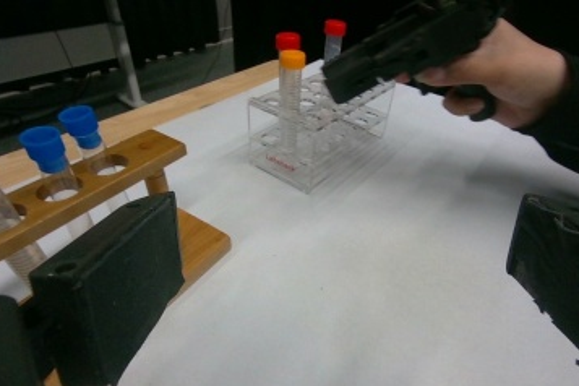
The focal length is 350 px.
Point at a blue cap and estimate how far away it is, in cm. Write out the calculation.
Position in the image: (39, 138)
Edges: (36, 127), (53, 173)
Size in the image = √((53 - 36)² + (173 - 127)²) = 49 px
True size ≈ 2.3 cm
Depth = focal length · true size / size in the image = 350 · 2.3 / 49 = 16.4 cm
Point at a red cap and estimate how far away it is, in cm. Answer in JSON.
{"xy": [336, 26], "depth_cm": 36.0}
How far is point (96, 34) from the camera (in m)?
1.523
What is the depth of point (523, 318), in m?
0.249
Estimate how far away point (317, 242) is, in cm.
29.4
